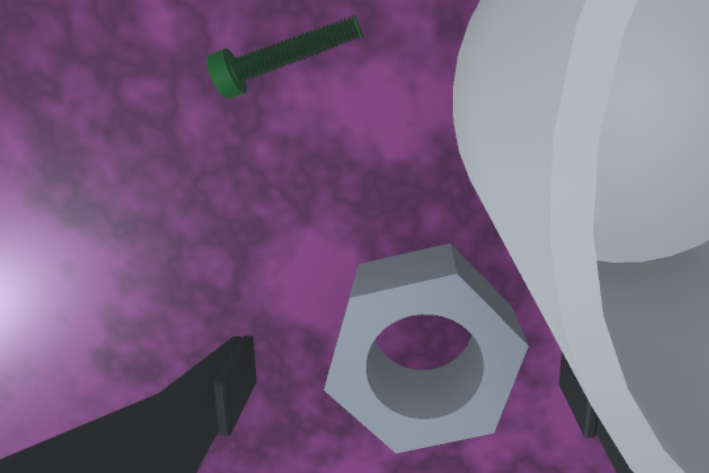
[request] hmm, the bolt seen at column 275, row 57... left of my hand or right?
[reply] The bolt seen at column 275, row 57? left.
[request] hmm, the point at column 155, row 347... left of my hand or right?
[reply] The point at column 155, row 347? left.
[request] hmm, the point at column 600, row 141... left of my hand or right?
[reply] The point at column 600, row 141? right.
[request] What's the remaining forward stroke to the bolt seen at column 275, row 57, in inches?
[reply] 0.2 in or so.
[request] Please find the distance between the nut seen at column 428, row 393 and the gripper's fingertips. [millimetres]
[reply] Distance is 11 mm.
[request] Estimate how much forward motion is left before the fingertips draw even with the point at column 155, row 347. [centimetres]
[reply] 1.3 cm from the fingertips.
